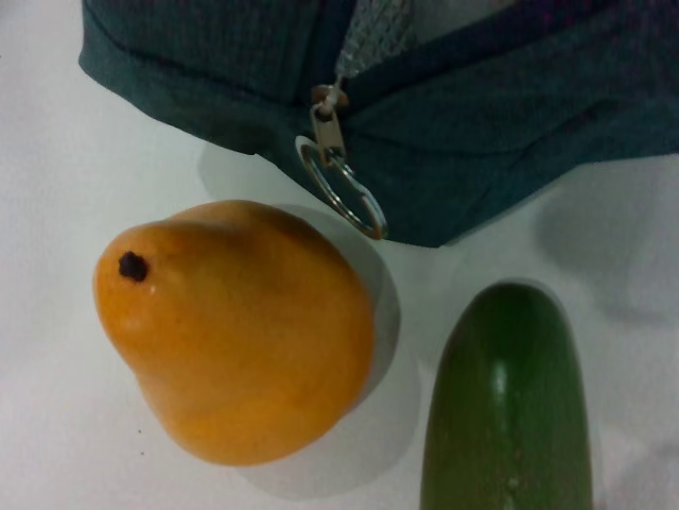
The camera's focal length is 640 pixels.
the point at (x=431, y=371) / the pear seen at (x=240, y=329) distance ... 9cm
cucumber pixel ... (x=509, y=405)
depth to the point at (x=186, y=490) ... 22cm
